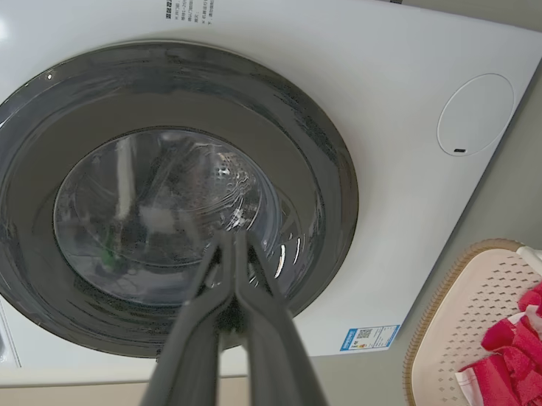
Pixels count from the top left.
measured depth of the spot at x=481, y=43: 20.8 inches
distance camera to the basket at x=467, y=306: 20.3 inches
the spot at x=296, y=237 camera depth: 22.5 inches
